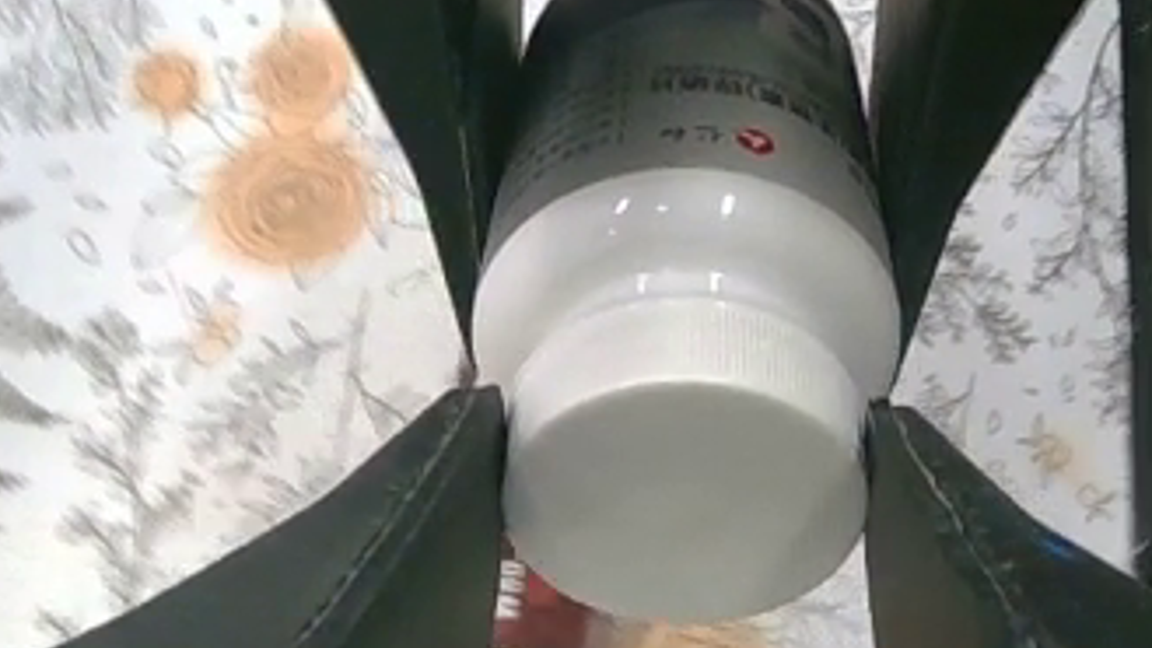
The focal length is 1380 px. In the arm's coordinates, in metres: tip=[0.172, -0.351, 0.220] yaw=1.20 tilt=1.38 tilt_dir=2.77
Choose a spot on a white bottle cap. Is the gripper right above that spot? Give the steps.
White bottle cap: pixel (681, 429)
Where the gripper would land: (684, 430)
Error right in the picture ≈ -0.001 m
Error up in the picture ≈ -0.005 m
Picture right, in the arm's axes = (cos(yaw), sin(yaw)) = (cos(1.20), sin(1.20)) = (0.362, 0.932)
Picture up, in the arm's axes = (-sin(yaw), cos(yaw)) = (-0.932, 0.362)
Move = error right · picture right + error up · picture up = -0.001 · (0.362, 0.932) + (-0.005) · (-0.932, 0.362) = (0.004, -0.003) m
Target = tip + move = (0.172, -0.351) + (0.004, -0.003) = (0.176, -0.354) m
Distance to move = √(0.004² + (-0.003)²) = 0.005 m
Lined up (within 0.02 m)? 0.005 < 0.02, so yes
